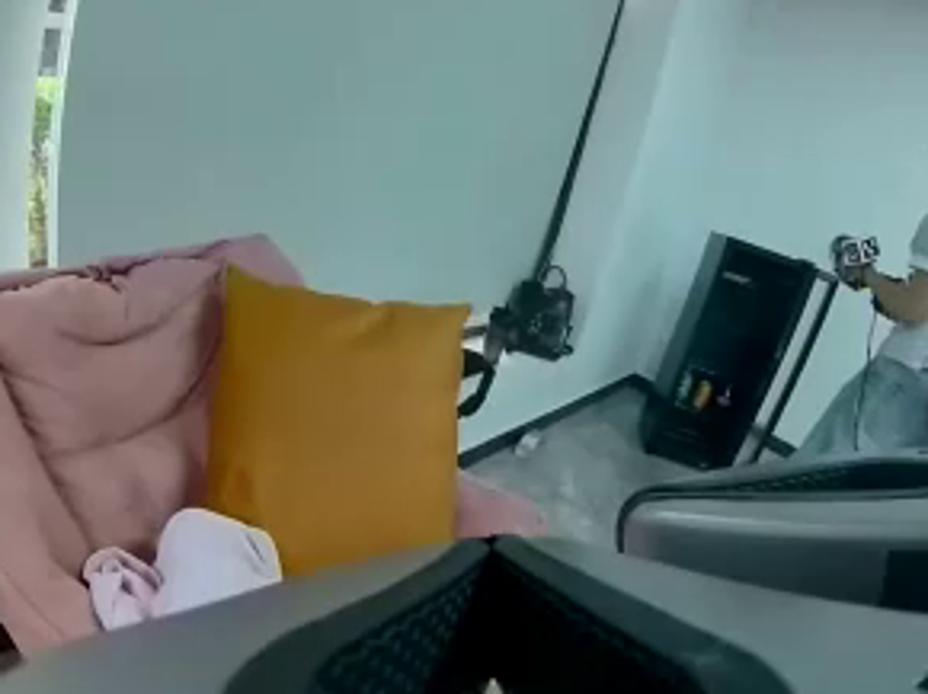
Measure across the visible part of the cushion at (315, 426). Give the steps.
Actual size ≈ 34.7 cm
Edge pixels: (211, 417), (456, 440)
Size in pixels = √((456 - 211)² + (440 - 417)²) = 246 px
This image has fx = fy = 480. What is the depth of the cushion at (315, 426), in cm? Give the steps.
Distance = focal length × actual size / size in pixels = 480 × 34.7 / 246 = 67.7 cm
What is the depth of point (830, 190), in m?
2.043
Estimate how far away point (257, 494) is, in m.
0.577
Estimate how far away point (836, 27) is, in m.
1.865
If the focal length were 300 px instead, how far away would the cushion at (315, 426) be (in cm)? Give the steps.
Distance = focal length × actual size / size in pixels = 300 × 34.7 / 246 = 42.3 cm
